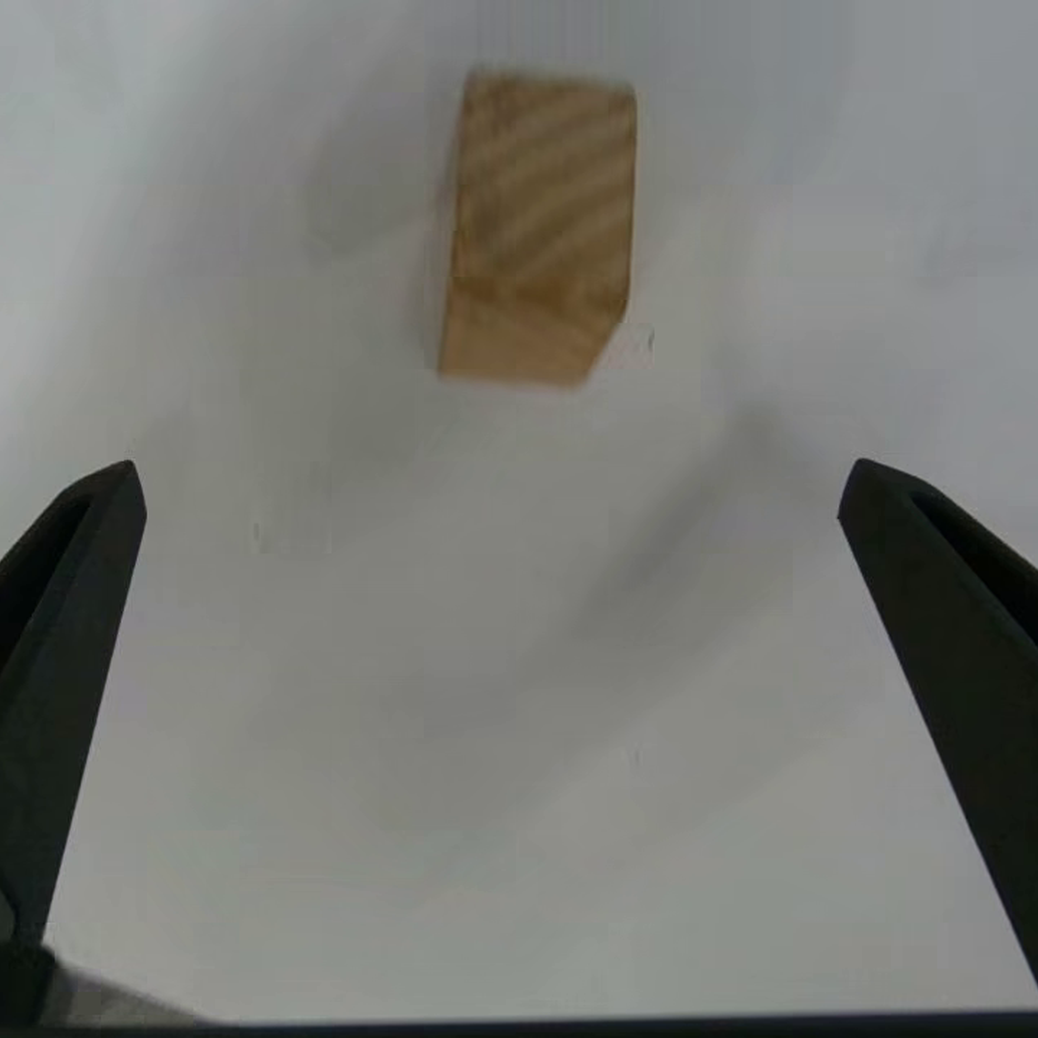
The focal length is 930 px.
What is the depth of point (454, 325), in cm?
14.0
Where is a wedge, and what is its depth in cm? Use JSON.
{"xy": [538, 232], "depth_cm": 13.0}
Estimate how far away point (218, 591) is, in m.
0.192
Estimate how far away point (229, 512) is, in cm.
18.1
